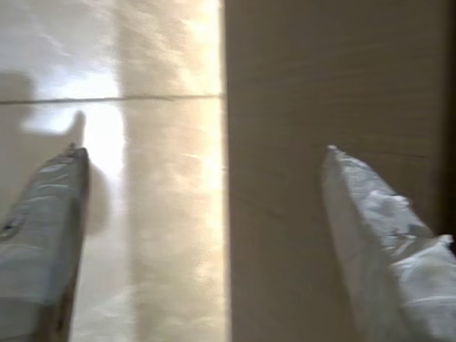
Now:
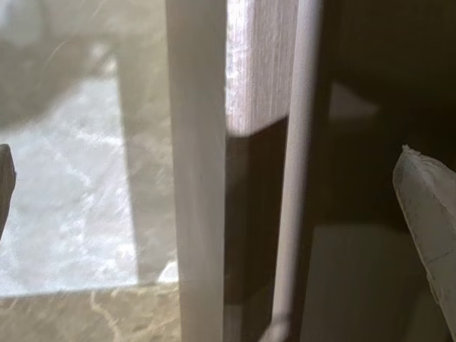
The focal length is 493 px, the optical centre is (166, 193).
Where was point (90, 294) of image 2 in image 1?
out of view
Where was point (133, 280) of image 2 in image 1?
out of view
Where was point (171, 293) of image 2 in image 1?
out of view
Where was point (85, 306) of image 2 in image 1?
out of view
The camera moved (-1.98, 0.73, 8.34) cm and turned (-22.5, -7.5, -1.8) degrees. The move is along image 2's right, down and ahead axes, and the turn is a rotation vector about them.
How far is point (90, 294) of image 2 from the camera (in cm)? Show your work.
Match in image 1: out of view, so can't triangulate
Estimated depth ≈ 71.4 cm
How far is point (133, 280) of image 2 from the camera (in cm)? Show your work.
Match in image 1: out of view, so can't triangulate
Estimated depth ≈ 72.3 cm
